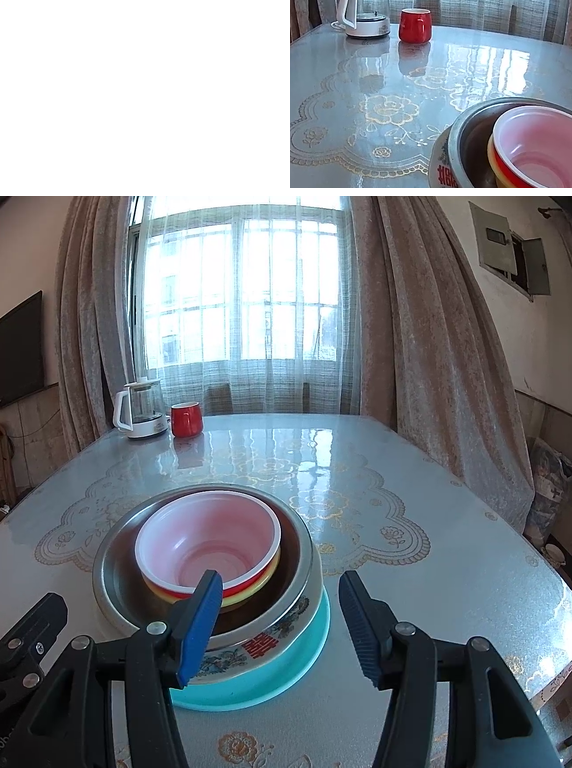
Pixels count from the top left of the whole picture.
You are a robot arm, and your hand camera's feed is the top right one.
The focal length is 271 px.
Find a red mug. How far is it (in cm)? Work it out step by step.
Pixel: (414, 25)
Edge pixels: (399, 26), (432, 26)
Apparent span = 432 - 399 = 33 px
Physical span ≈ 8.8 cm
Depth = focal length × physical span / apparent span = 271 × 8.8 / 33 = 72.3 cm
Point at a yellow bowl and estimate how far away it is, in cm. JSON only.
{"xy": [506, 184], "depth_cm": 18.9}
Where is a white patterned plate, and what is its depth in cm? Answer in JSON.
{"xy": [449, 184], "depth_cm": 20.0}
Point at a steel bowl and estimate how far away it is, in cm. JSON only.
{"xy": [476, 144], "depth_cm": 23.2}
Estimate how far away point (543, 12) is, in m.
1.064
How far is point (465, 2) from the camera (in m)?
1.092
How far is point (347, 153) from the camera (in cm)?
31.4
